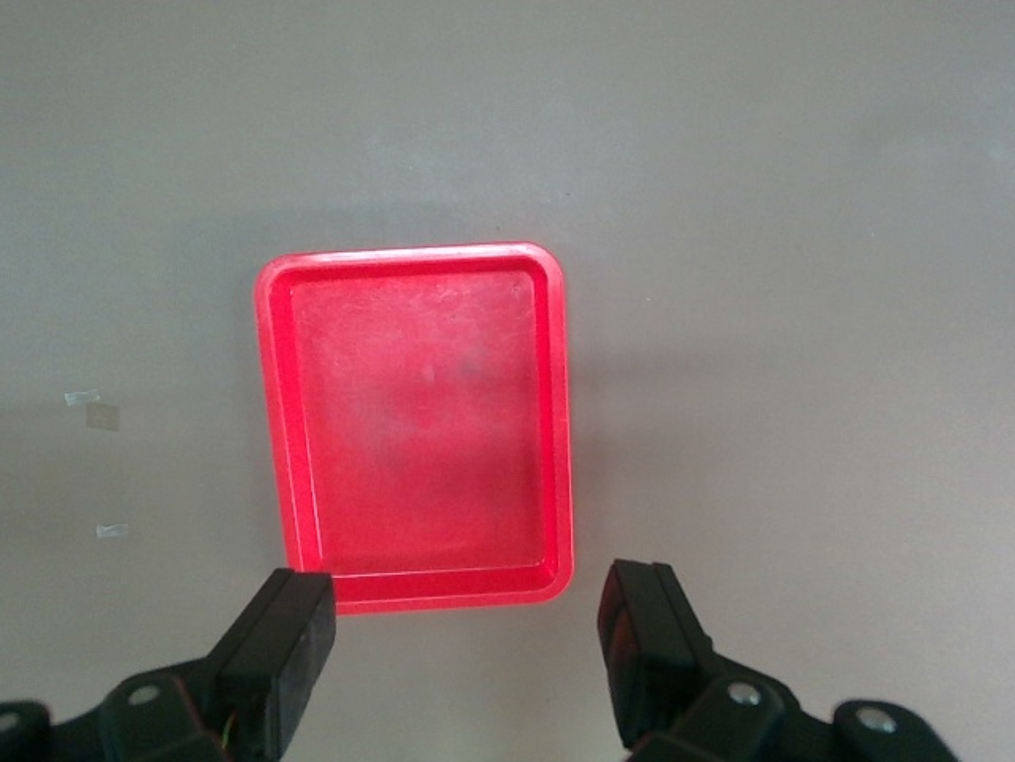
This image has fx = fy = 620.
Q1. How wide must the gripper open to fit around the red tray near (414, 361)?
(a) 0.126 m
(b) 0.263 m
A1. (b) 0.263 m

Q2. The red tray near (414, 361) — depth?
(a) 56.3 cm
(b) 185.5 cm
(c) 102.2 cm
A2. (a) 56.3 cm

